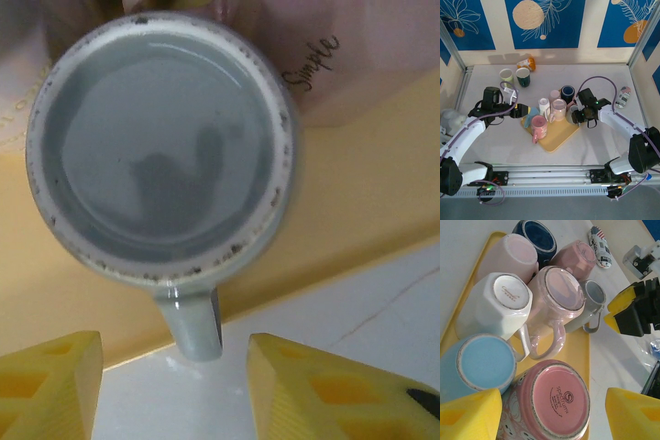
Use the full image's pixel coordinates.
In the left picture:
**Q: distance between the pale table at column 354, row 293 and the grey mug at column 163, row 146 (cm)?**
I get 13.9 cm.

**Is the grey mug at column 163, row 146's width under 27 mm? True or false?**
false

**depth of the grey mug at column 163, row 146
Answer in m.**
Roughly 0.071 m.

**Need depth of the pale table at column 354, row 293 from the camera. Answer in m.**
0.168 m from the camera.

